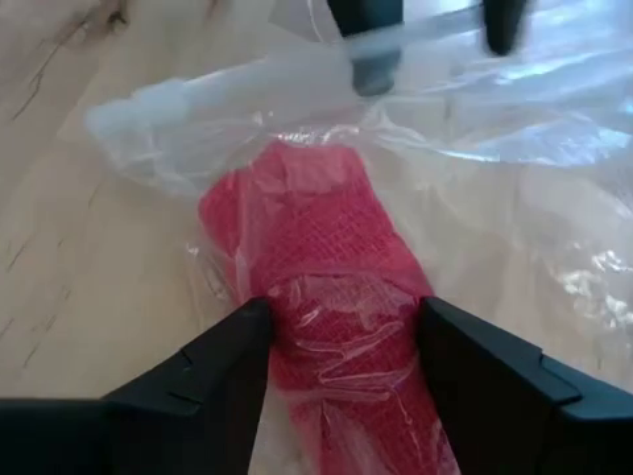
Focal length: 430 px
In camera coordinates, point (321,177) has a depth of 117 mm.
As the crow flies, point (321,177) to point (247,319) is 48 mm.
In camera coordinates, point (356,165) has a depth of 123 mm.
In this image, the depth of point (247,319) is roughly 87 mm.
The image puts point (483,429) at a depth of 73 mm.
Judging by eye, point (224,24) is 167 mm from the camera.
Seen from the camera, point (16,85) lies at a depth of 128 mm.
Straight-line distance, point (483,429) to point (356,165): 75 mm.
